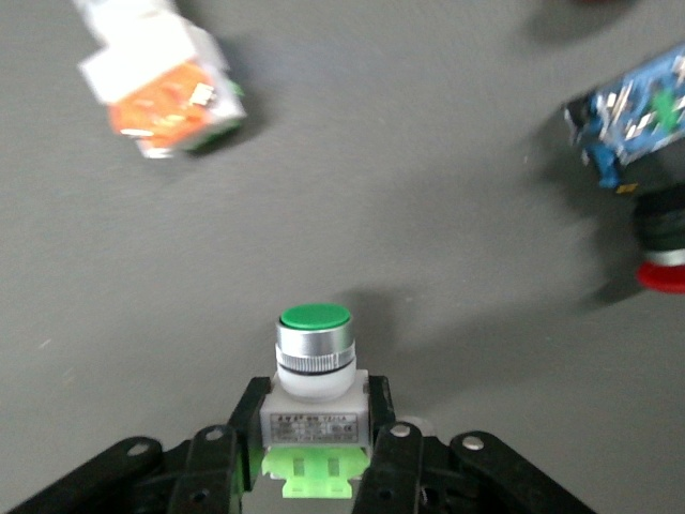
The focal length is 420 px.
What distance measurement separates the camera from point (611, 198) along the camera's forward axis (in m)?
0.16

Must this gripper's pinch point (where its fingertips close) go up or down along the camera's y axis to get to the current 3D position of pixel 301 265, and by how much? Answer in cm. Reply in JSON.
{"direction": "up", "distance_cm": 6.1}

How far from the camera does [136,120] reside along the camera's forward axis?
142mm

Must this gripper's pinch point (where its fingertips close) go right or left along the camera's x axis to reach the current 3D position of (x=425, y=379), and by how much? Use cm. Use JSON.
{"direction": "right", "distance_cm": 4.6}

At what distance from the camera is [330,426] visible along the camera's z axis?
0.13 meters

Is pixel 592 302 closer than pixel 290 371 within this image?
No

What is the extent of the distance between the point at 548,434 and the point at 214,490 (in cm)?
15.9

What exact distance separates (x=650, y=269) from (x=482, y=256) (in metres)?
0.06

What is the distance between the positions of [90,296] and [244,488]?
12.4 centimetres

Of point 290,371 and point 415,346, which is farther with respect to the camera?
point 415,346

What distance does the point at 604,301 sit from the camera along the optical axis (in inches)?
6.67

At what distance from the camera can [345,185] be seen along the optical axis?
6.61 inches

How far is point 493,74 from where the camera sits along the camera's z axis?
0.496ft

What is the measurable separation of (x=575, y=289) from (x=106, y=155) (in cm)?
20.4

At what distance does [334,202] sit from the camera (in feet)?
0.56

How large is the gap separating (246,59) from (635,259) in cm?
17.2

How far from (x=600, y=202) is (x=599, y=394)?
0.08 metres

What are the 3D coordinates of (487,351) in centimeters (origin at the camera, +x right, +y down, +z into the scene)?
(6.2, 3.9, 18.0)

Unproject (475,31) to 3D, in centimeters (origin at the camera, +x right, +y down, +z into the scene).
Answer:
(4.7, -8.3, 14.8)

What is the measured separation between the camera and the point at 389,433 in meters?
0.12

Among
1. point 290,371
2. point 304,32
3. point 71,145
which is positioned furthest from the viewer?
point 71,145

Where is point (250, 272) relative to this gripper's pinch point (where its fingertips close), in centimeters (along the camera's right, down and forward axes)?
(-3.1, -5.7, 1.8)

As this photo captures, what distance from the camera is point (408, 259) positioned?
17.3 centimetres

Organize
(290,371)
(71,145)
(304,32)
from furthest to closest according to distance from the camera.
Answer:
(71,145) → (304,32) → (290,371)

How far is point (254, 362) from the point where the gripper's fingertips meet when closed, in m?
0.05

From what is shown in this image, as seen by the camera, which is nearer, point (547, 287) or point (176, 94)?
point (176, 94)

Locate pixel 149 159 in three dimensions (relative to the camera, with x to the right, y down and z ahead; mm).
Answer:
(-83, -43, 173)
